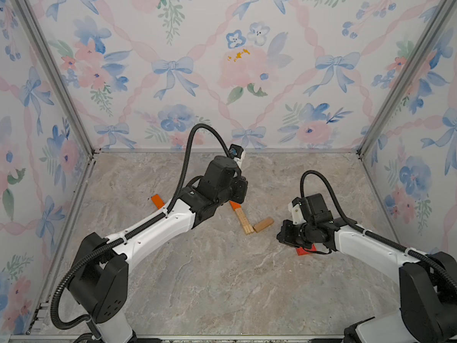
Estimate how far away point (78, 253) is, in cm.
47.6
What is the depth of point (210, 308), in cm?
83.5
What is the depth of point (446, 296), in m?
0.48
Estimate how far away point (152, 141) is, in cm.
122.8
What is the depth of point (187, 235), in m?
0.97
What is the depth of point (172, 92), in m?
1.06
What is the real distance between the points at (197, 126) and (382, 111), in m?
0.85
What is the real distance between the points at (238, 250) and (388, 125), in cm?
76.4
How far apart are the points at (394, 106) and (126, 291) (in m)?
1.10
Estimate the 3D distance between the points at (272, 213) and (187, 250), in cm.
33.5
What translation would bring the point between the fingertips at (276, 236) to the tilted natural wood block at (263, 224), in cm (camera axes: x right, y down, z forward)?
-2.5, -2.6, 8.3
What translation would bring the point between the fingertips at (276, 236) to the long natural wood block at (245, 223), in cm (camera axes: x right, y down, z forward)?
-9.0, -3.0, 8.2
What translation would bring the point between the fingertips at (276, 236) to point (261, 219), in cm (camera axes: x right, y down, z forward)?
-2.9, -4.1, 10.0
